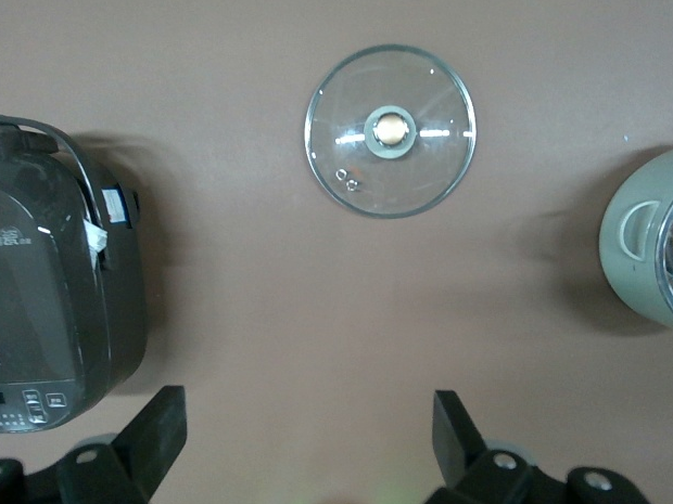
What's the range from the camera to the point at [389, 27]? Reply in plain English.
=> The camera sees the point at [389, 27] at a depth of 578 millimeters.
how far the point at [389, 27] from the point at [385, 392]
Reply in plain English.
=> Going straight from the point at [389, 27] to the point at [385, 392] covers 538 millimeters.
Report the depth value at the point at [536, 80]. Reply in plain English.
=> The point at [536, 80] is at a depth of 576 millimeters.
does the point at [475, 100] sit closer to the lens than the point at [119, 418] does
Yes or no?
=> Yes.
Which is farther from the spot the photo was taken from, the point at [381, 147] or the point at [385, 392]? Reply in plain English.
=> Of the point at [381, 147] and the point at [385, 392], the one farther from the camera is the point at [385, 392].
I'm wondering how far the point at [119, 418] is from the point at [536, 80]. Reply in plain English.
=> Straight-line distance, the point at [536, 80] to the point at [119, 418]: 830 millimeters.
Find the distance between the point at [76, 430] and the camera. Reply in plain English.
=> Along the camera's viewing axis, the point at [76, 430] is 706 millimeters out.
